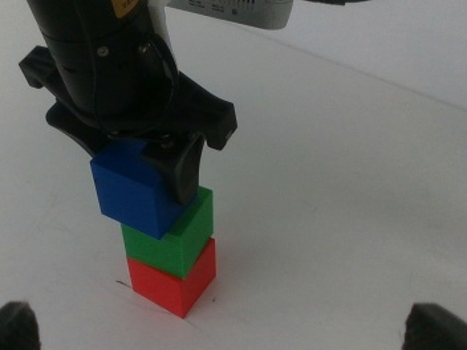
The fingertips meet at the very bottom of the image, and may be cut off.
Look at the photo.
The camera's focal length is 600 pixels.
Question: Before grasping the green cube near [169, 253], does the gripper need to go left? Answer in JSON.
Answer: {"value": true}

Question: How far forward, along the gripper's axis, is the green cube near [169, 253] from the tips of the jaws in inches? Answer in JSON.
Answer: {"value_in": 11.1}

